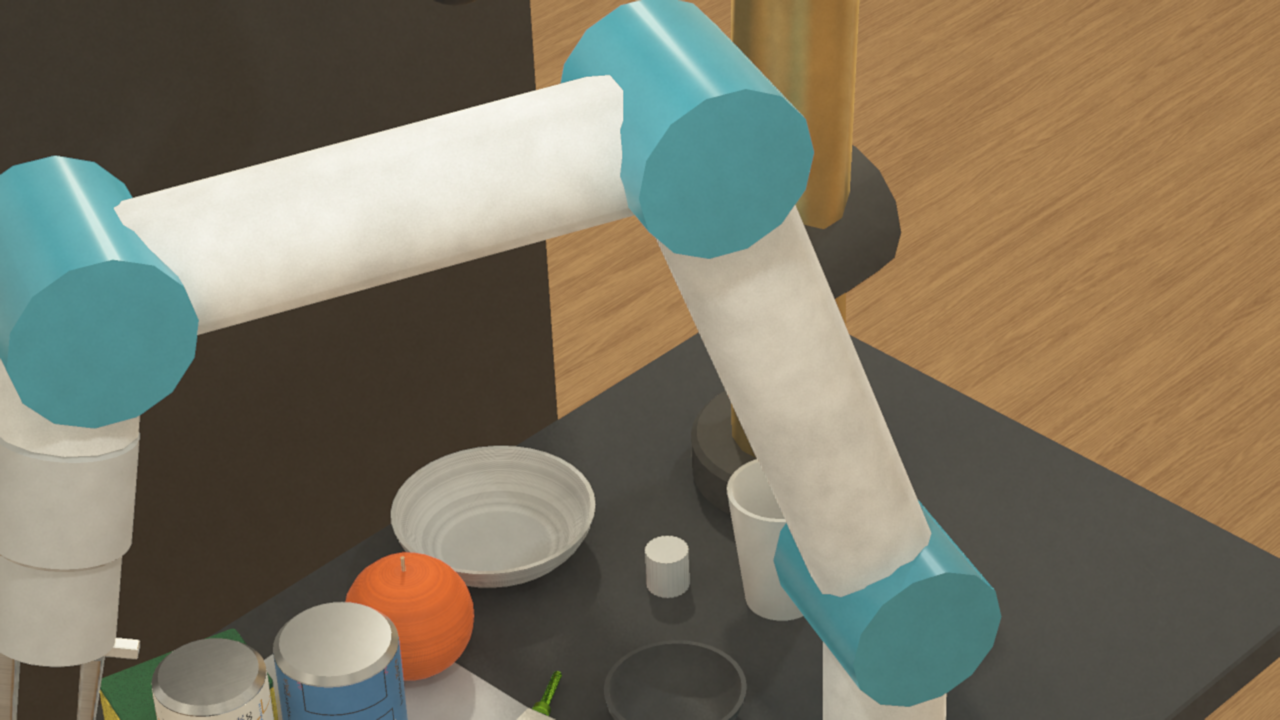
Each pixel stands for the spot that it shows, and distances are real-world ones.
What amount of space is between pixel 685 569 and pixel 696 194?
23.13 inches

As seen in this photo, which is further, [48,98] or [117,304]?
[48,98]

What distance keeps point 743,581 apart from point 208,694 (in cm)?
38.7

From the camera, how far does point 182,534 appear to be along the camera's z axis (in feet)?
7.676

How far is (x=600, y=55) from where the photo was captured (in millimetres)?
1511

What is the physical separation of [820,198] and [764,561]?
0.231m

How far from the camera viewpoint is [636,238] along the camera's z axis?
3642 millimetres

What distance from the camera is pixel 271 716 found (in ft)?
5.982

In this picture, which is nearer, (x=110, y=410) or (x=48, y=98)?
(x=110, y=410)

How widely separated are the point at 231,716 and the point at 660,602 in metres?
0.349

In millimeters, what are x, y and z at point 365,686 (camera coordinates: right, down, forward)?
(-159, 190, 1822)

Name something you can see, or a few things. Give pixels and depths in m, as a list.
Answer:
- bolt (548, 695): 1.947 m
- cap (667, 566): 2.018 m

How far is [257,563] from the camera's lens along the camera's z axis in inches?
95.03

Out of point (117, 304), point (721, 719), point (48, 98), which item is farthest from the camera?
point (48, 98)

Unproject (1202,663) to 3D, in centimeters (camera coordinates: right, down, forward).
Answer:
(35.2, 19.0, 196.2)

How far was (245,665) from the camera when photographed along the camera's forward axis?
1.808 m

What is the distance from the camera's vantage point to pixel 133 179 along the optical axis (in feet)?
7.087

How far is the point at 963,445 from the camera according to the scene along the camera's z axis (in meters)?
2.151
